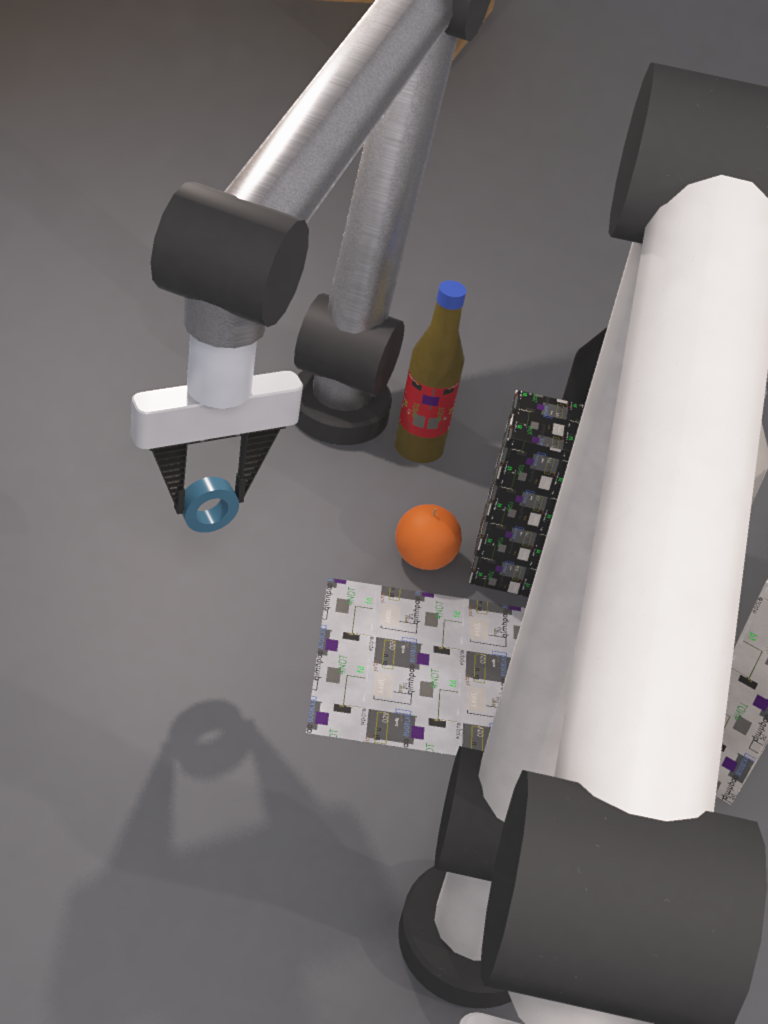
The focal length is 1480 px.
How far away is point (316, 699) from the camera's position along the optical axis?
147.0cm

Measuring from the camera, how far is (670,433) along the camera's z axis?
2.410ft

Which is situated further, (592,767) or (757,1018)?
(757,1018)

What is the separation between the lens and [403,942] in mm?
1272

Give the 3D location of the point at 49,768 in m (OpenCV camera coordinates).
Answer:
(-0.310, 0.238, 1.368)

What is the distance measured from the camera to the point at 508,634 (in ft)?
5.147

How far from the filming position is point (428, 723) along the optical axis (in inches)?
57.82

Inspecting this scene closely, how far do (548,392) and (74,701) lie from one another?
0.754 m

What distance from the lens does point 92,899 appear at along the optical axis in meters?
1.280

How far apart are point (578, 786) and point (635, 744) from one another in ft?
0.106

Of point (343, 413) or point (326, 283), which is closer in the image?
point (343, 413)

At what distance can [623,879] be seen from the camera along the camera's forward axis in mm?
636

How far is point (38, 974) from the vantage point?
122.4 centimetres

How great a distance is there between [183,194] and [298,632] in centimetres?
51.4

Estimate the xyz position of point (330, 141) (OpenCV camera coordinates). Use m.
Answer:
(-0.047, -0.322, 1.284)

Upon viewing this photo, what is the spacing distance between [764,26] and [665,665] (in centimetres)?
234.7

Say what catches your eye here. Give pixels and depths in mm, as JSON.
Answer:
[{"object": "box", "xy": [524, 492], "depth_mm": 1509}]

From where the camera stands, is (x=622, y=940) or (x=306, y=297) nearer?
(x=622, y=940)
